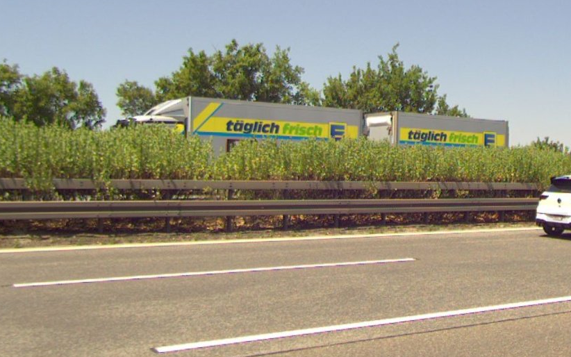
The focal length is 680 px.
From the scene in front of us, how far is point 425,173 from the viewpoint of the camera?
17.5 metres

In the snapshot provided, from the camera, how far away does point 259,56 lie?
38426 mm

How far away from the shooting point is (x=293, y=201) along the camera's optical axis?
15.3 metres

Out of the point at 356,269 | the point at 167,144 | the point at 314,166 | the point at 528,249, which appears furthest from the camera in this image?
the point at 314,166

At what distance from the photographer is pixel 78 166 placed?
13.8 meters

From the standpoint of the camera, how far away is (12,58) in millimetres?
34239

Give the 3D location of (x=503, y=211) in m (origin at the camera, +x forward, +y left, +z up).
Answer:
(13.27, -4.37, -0.63)

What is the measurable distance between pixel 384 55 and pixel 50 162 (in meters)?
34.2

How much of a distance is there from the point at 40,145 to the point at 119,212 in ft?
6.54

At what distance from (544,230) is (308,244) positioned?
4981mm

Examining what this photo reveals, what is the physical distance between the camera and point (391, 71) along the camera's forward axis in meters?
43.3

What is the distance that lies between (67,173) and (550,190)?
9607 mm

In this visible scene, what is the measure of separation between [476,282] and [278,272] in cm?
261

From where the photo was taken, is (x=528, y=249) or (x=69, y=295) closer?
(x=69, y=295)

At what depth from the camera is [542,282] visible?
27.5 ft

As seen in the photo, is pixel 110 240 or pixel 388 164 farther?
pixel 388 164

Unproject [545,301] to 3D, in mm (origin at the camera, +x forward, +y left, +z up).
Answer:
(7292, -2869, -1311)

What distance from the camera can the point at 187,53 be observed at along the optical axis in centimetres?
3645

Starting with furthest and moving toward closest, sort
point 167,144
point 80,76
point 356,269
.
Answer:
1. point 80,76
2. point 167,144
3. point 356,269

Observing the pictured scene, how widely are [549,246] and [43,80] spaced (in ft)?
91.2

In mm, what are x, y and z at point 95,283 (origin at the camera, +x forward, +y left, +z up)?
(8282, 2180, -1176)

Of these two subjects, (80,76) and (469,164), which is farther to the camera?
(80,76)

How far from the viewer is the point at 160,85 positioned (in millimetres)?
39849
